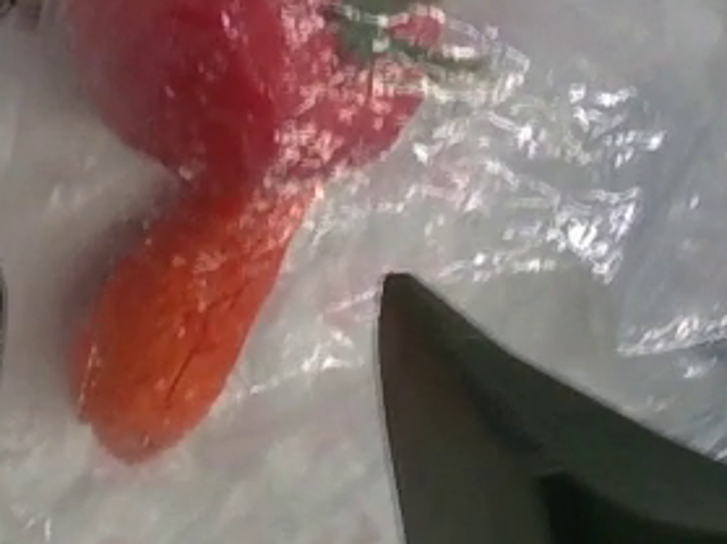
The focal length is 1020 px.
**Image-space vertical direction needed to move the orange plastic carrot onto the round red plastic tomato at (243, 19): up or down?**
Up.

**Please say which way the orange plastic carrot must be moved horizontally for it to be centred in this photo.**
Right.

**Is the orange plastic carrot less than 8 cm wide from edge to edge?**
Yes.

